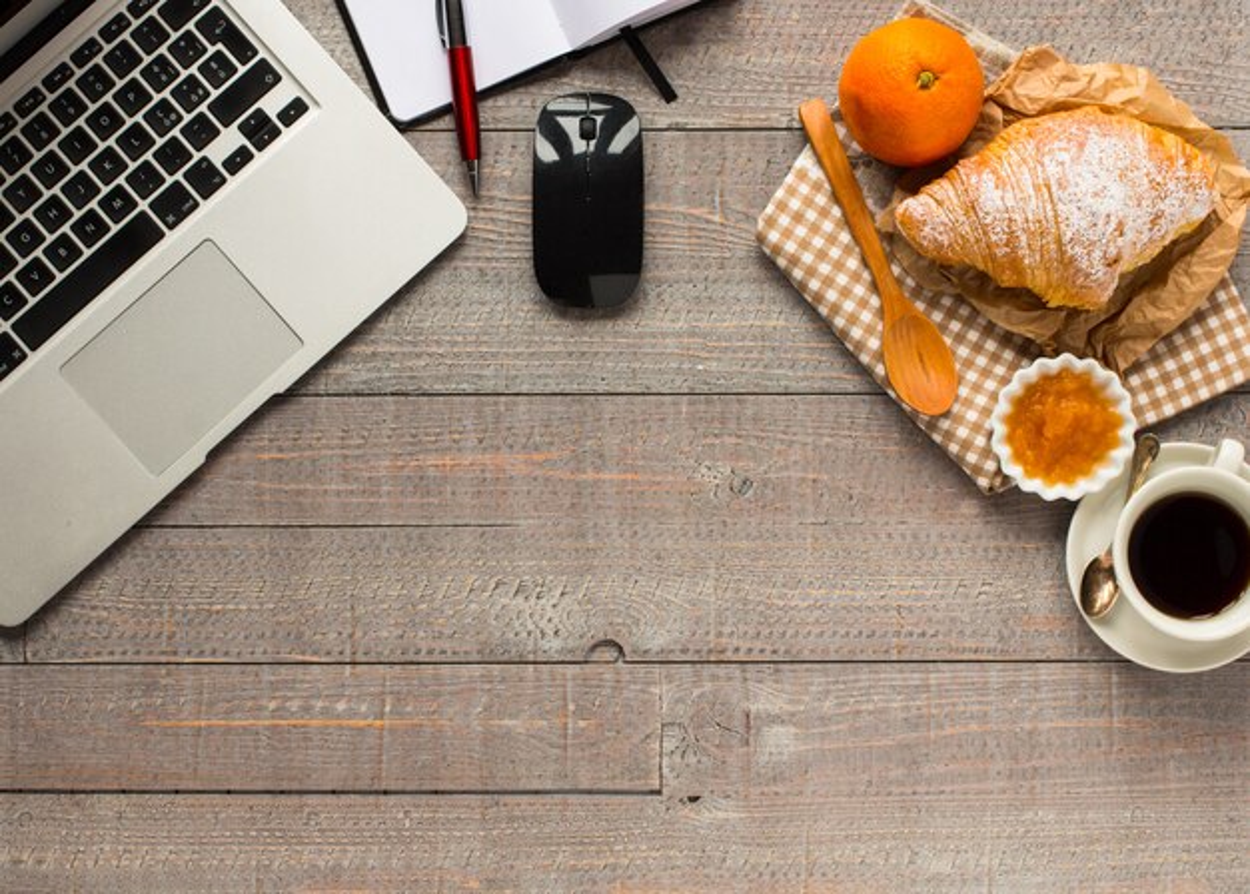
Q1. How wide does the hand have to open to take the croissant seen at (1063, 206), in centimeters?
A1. 9.8

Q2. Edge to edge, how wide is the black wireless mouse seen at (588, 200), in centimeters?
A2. 5.8

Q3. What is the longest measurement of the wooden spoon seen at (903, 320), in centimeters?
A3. 18.1

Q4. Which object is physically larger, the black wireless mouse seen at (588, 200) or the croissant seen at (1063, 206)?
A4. croissant

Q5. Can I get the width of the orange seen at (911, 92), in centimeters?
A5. 7.5

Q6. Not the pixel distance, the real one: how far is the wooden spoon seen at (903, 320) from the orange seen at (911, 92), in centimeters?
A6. 12.6

